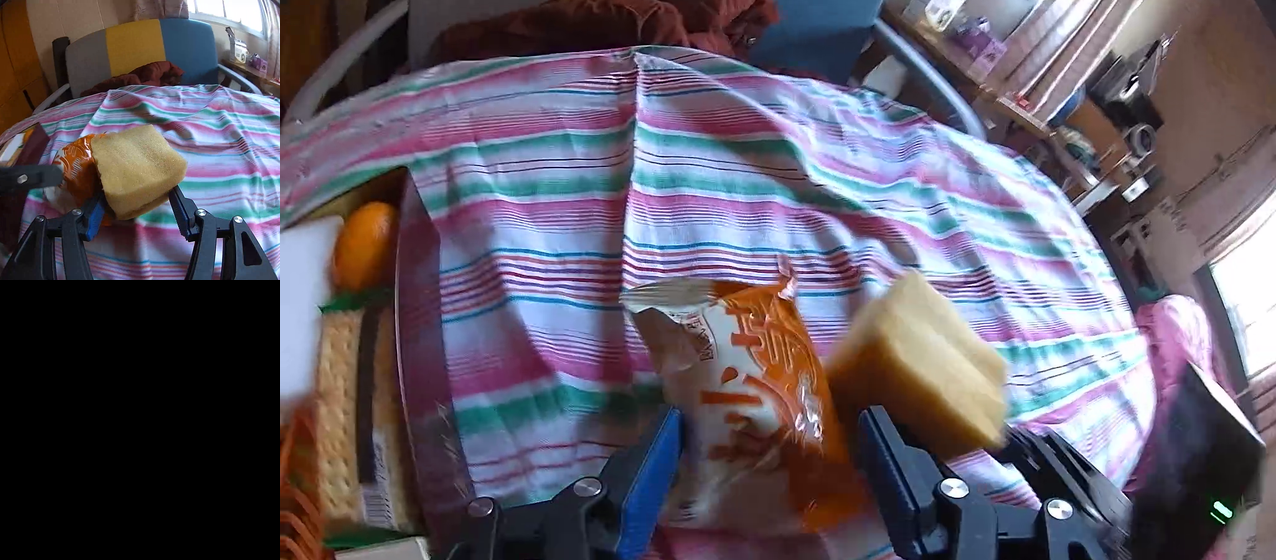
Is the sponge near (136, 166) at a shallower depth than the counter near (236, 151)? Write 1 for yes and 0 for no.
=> 1
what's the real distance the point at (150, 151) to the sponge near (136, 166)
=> 1.9 centimeters.
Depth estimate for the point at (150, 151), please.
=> 10.8 centimeters.
